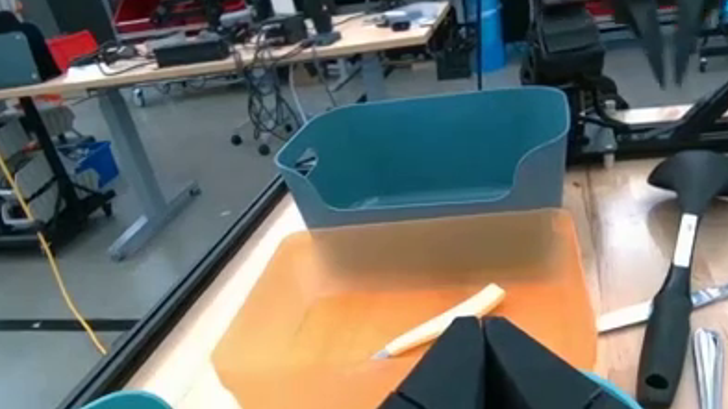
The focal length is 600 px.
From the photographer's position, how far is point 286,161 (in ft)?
2.036

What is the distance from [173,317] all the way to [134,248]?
240.5 centimetres

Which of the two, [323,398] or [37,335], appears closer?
[323,398]

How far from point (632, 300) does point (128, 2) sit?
4.127 m

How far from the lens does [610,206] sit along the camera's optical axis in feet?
2.030

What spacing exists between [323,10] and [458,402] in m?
2.484

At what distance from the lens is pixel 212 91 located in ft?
16.948

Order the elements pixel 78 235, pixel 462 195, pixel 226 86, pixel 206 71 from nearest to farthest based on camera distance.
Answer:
pixel 462 195 → pixel 206 71 → pixel 78 235 → pixel 226 86

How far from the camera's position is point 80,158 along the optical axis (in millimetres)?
3304

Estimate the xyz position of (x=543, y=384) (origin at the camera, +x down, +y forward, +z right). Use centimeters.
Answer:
(2.3, 7.3, 2.3)

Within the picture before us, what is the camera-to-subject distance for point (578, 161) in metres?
0.727

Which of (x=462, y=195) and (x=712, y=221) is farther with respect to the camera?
(x=462, y=195)

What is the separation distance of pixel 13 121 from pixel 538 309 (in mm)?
2930

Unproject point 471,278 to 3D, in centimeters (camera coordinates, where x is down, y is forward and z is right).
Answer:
(6.8, 53.6, 9.8)

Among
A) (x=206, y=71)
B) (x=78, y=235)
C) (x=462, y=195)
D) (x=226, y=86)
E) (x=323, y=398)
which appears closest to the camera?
(x=323, y=398)

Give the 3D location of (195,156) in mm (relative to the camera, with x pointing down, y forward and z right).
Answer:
(-291, 3879, -1030)

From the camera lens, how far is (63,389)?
6.480ft

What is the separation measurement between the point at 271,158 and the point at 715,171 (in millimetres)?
3208

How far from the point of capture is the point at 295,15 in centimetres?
237.0

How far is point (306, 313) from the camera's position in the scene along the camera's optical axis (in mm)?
542

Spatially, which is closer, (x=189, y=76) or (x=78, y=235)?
(x=189, y=76)

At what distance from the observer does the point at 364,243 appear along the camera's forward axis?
0.548 meters

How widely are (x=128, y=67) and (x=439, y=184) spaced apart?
2.003 m
